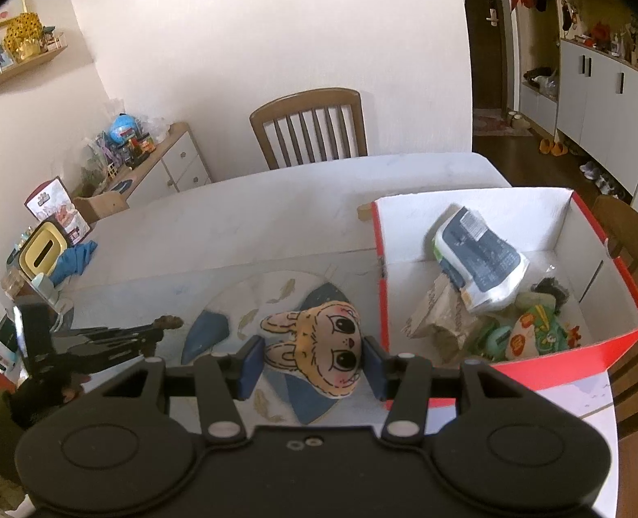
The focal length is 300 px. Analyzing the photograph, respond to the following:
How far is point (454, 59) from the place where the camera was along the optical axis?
97.9 centimetres

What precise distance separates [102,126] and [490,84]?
10.236ft

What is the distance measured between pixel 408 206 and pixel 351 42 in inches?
40.16

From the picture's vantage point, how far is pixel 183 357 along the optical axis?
14.80 inches

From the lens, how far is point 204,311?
1.409 ft

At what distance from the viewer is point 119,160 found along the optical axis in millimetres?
1055

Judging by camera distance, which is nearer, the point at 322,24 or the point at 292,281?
the point at 292,281

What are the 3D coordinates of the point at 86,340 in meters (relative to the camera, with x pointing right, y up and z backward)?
(-0.257, -0.087, -0.254)

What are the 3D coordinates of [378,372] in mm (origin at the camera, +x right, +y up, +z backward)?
(22, -40, -102)

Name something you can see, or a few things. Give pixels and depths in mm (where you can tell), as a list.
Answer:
- blue-and-white packet (480, 259): 286 mm
- red box (385, 287): 256 mm
- yellow box (40, 250)
- scrunchie (169, 320)
- blue cloth (75, 261): 614 mm
- flat bunny-face plush (321, 352): 129 mm

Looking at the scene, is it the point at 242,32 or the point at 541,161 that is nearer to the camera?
the point at 242,32

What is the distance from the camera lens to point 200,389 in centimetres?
7.2

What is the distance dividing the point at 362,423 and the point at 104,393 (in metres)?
0.269

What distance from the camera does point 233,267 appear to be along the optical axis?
0.483 m

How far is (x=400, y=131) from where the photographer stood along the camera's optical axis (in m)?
1.249

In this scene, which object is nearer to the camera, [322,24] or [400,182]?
[400,182]

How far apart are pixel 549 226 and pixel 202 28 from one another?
1.328 meters

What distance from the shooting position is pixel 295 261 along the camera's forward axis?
0.461 m
